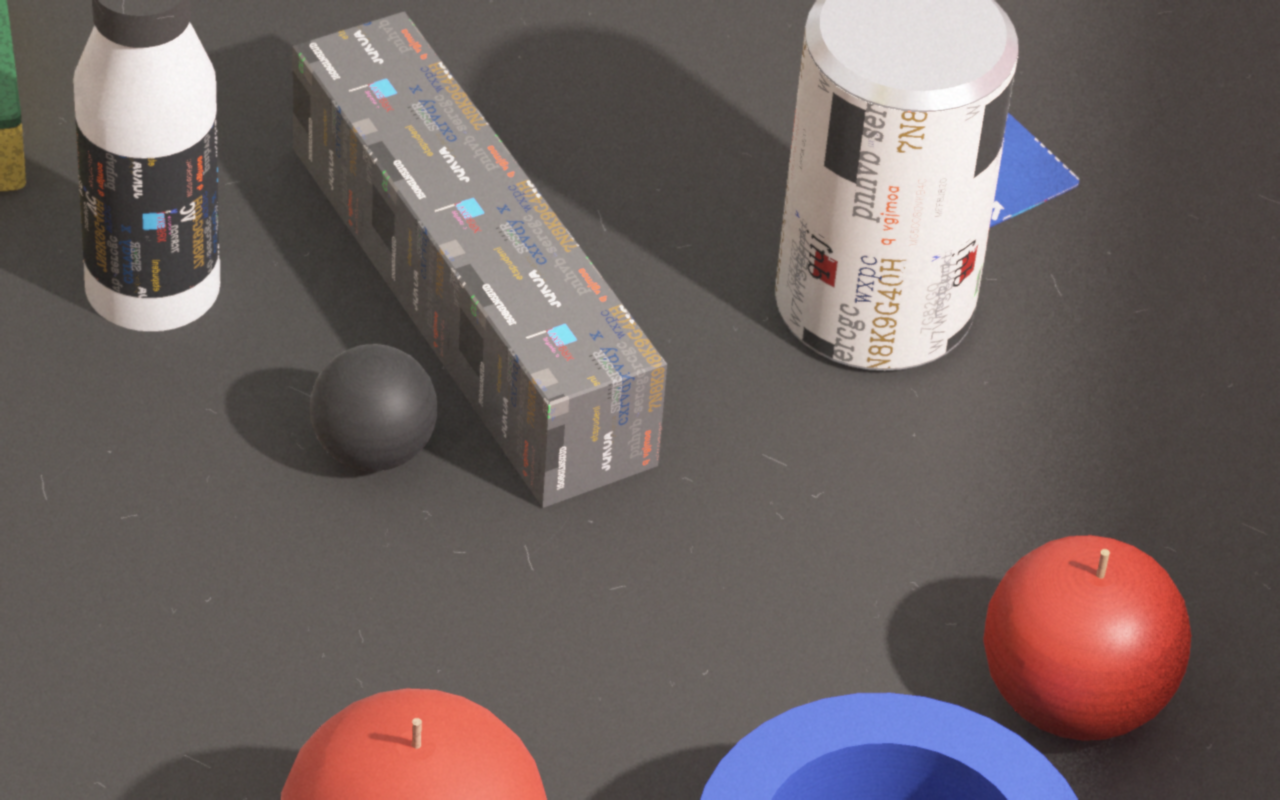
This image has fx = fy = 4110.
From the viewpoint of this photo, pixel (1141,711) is 4.0 feet away.
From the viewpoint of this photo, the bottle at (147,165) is 4.2 feet away.
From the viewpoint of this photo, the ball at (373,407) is 4.1 feet away.
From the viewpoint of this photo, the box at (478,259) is 4.2 feet away.
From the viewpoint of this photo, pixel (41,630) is 4.1 feet away.
